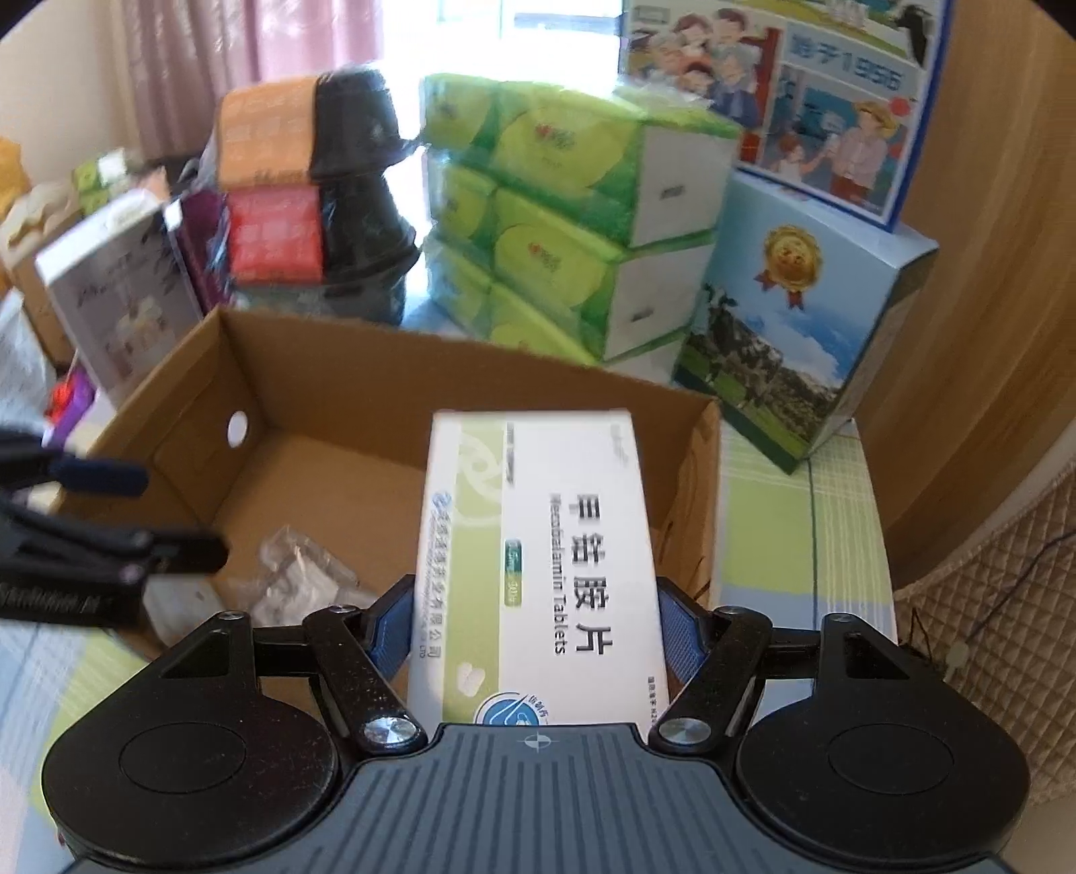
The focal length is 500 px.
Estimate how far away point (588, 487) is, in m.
0.14
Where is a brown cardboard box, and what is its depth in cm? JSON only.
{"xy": [337, 402], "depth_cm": 33.2}
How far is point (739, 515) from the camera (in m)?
0.36
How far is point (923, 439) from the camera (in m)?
0.53
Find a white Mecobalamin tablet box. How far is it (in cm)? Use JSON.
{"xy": [536, 589], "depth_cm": 12.5}
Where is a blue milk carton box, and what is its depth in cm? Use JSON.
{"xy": [812, 290], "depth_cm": 28.7}
